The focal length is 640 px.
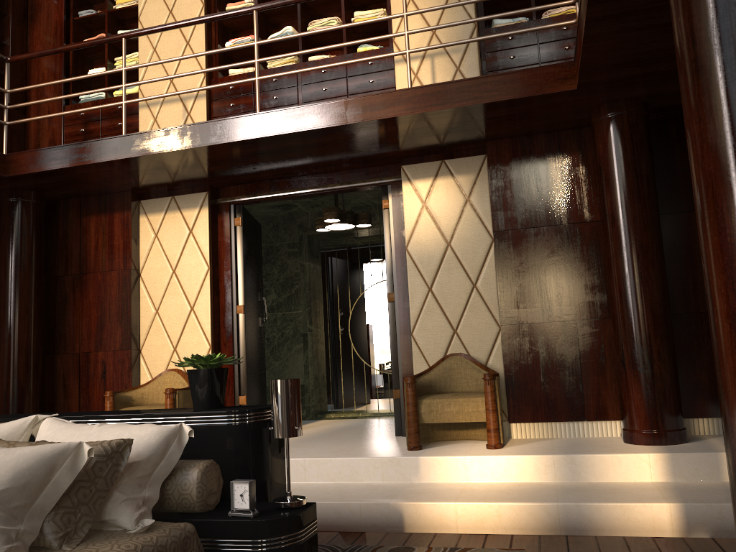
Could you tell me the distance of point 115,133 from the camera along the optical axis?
5.19 metres

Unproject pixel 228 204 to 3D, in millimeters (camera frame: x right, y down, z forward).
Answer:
(-1080, -552, 4923)

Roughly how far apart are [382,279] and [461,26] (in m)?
2.67

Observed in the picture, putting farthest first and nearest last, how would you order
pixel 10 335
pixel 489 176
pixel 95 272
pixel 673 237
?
pixel 95 272 → pixel 10 335 → pixel 489 176 → pixel 673 237

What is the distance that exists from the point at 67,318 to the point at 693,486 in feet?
14.3

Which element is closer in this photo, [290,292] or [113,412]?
[113,412]

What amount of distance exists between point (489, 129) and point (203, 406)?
258 cm

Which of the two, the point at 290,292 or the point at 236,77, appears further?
the point at 290,292

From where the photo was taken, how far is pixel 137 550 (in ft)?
5.20

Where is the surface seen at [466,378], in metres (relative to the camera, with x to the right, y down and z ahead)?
(0.62, 0.65, 4.01)

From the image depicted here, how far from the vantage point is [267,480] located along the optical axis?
2.19 meters

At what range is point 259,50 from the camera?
5008mm

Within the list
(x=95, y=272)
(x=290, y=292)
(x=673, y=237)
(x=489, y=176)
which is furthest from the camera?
(x=290, y=292)

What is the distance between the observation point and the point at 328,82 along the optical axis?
15.5 ft

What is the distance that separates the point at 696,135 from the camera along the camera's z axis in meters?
1.56

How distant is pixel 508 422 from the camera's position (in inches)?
161

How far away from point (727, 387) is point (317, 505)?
2.12 meters

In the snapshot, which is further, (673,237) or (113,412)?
(673,237)

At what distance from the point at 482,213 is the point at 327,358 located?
2.77 m

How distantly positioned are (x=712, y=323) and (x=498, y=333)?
8.61 feet

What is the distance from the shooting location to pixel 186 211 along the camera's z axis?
486cm

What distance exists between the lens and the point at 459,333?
4.21 m

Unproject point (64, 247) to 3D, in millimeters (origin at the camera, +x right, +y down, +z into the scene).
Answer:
(-2384, -223, 5004)
